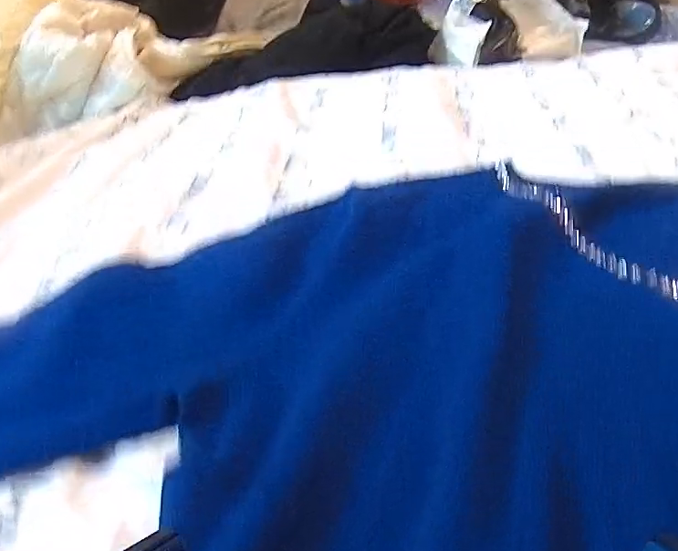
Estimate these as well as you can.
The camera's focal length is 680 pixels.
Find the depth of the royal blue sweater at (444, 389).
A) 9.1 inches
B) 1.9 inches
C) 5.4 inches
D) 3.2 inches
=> A
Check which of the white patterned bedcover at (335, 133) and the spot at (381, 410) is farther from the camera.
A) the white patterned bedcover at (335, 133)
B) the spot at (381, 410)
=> A
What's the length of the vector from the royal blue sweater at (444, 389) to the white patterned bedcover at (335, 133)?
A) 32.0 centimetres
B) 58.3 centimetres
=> A
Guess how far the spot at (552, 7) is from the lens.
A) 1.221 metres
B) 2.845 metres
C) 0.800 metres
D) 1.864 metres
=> C
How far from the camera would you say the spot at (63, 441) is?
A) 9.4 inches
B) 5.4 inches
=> A
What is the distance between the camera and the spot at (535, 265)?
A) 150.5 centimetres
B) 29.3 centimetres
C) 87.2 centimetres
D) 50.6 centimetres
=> B
